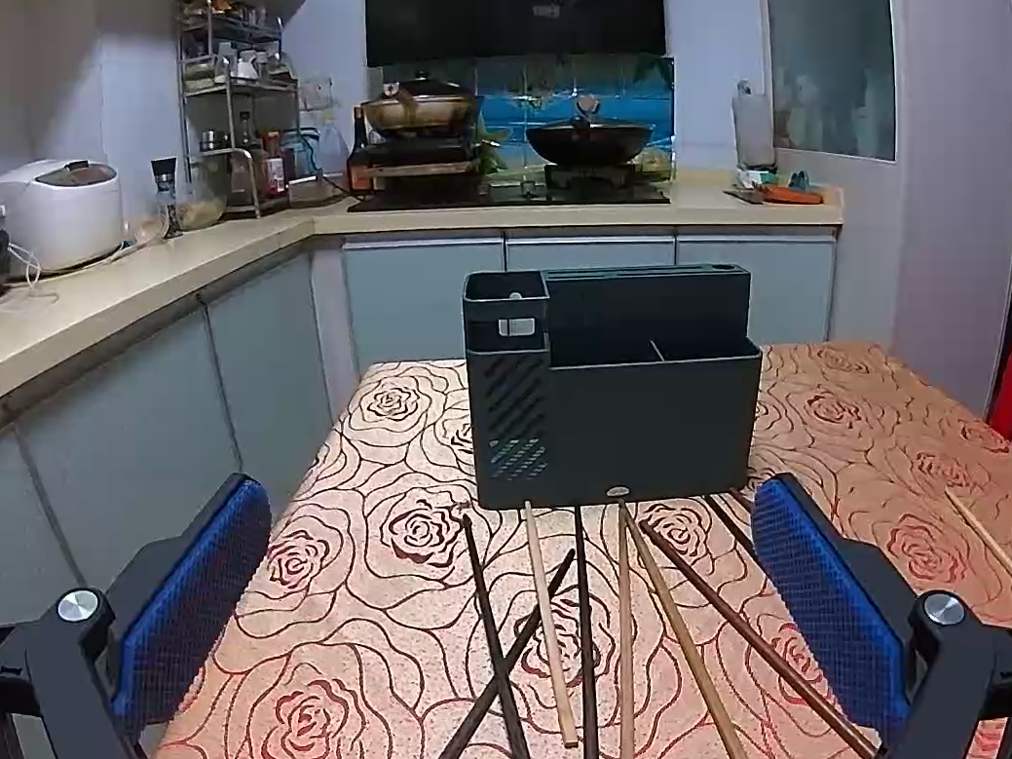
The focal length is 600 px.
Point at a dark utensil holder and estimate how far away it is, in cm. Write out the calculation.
Pixel: (613, 378)
Opposite edges: (469, 391), (758, 381)
Size in the image = √((758 − 469)² + (391 − 381)²) = 289 px
True size ≈ 20.5 cm
Distance = focal length × true size / size in the image = 600 × 20.5 / 289 = 42.6 cm
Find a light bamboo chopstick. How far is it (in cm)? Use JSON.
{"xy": [651, 568], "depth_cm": 35.3}
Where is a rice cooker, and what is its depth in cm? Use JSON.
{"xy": [60, 215], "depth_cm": 85.7}
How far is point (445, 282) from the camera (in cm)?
131.1
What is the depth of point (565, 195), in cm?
136.6
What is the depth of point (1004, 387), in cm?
77.5
